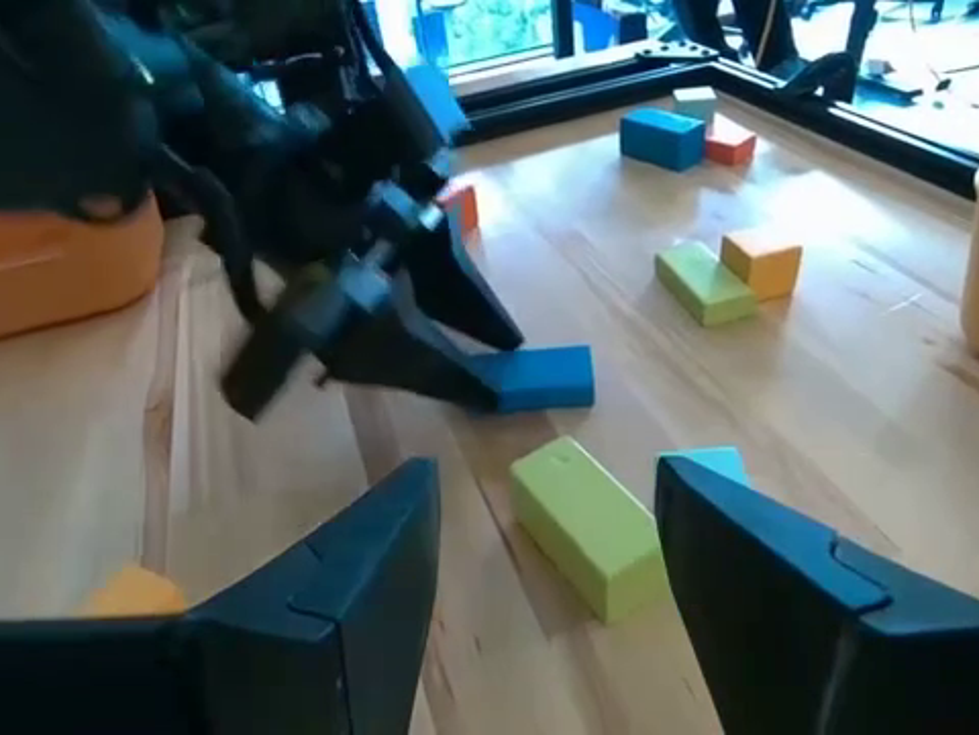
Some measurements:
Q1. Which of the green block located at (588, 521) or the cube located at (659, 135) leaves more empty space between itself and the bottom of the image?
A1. The cube

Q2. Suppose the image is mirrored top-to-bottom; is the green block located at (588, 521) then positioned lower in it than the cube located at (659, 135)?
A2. No

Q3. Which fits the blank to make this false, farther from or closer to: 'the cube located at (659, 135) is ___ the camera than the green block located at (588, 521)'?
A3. Closer to

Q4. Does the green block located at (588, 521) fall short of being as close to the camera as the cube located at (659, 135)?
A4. No

